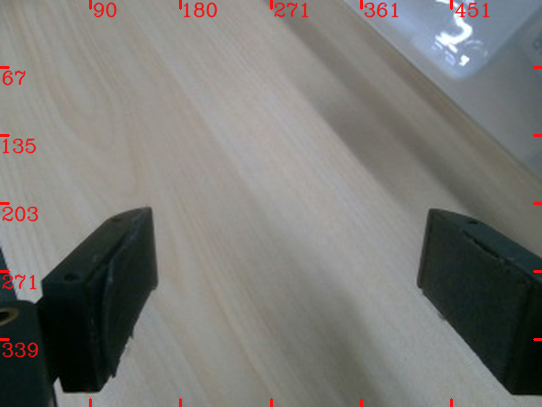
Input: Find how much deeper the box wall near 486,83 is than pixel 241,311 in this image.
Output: 3.8 cm
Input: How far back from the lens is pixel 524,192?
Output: 16.3 cm
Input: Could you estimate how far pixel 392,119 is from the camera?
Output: 17.9 cm
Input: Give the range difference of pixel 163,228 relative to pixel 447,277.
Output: 7.1 cm
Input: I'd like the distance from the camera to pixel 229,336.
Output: 14.3 cm
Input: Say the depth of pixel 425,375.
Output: 13.7 cm
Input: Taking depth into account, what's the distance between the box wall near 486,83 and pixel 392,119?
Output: 5.2 cm
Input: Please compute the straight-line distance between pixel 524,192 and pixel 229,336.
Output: 13.9 cm
